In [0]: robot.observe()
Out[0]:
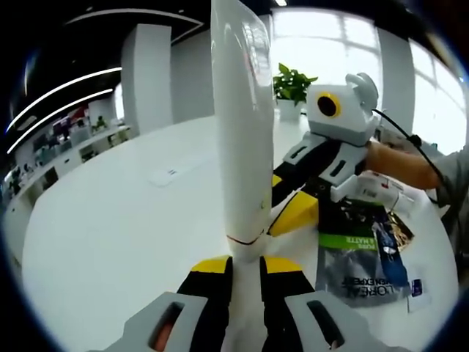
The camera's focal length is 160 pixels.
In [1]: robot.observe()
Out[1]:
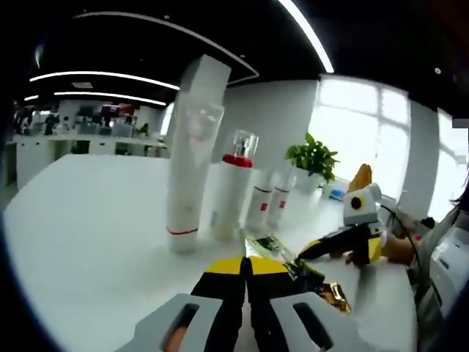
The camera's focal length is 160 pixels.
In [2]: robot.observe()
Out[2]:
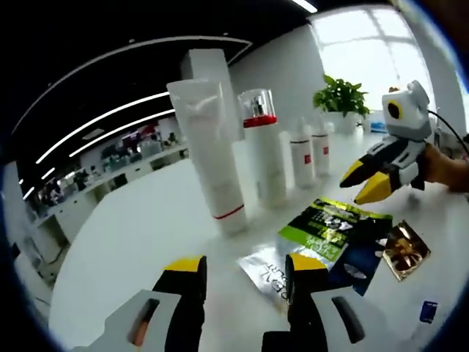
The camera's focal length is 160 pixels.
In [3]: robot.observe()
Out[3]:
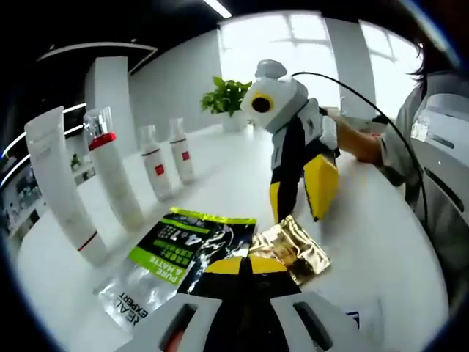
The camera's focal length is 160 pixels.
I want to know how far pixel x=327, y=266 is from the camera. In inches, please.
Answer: 4.0
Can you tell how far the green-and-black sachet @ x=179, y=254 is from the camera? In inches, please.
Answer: 5.0
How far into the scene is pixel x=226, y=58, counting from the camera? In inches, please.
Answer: 75.1
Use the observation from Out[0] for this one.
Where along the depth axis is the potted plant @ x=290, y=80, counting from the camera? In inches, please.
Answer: 29.6
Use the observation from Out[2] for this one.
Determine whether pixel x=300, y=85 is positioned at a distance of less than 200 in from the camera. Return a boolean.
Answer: True
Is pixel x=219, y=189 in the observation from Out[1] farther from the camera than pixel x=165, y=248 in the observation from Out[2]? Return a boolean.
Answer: True
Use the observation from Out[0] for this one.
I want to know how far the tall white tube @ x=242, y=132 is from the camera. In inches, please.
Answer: 2.6
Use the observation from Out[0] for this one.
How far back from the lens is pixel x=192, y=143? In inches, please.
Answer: 17.3
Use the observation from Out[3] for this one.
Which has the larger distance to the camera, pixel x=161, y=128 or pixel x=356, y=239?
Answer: pixel x=161, y=128
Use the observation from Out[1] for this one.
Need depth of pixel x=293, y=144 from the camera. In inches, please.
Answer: 99.9
